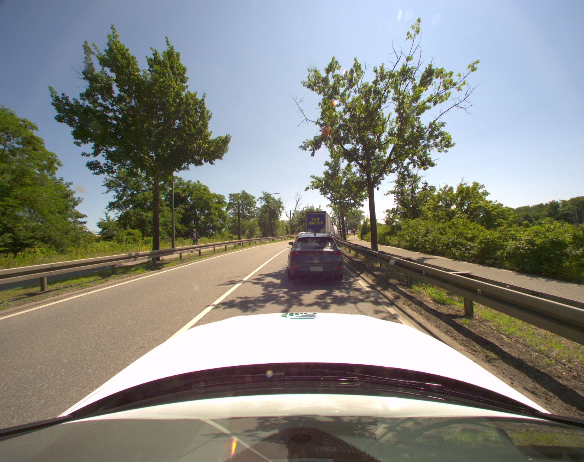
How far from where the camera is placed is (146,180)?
12.4m

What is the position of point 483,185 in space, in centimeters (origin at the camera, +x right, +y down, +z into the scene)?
(1198, -279, 1398)

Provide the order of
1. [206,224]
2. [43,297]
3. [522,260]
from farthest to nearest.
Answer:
1. [206,224]
2. [522,260]
3. [43,297]

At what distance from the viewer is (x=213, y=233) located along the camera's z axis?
125 feet

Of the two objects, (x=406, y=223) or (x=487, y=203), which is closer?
(x=487, y=203)

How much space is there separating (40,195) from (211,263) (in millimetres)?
16131

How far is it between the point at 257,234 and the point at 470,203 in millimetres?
35386

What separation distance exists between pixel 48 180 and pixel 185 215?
18.0 meters

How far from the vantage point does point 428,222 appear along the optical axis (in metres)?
12.4

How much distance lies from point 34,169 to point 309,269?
2275 centimetres

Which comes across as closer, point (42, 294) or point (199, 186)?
point (42, 294)

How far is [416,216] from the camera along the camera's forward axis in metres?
18.6

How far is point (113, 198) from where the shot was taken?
2709 cm

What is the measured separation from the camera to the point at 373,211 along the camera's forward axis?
1037 cm

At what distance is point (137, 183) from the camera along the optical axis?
1058 inches

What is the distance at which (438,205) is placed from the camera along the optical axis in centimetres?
1365

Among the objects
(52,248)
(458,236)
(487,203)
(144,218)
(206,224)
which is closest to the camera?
(458,236)

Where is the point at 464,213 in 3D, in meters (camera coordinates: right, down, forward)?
(9.74, -0.93, 12.67)

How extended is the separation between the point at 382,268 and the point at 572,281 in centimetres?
424

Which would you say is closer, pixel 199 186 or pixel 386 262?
pixel 386 262

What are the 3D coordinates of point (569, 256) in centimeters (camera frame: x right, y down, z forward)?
(694, 68, 554)

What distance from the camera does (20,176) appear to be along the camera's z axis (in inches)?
603

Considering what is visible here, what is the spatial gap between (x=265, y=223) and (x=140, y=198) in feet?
81.7
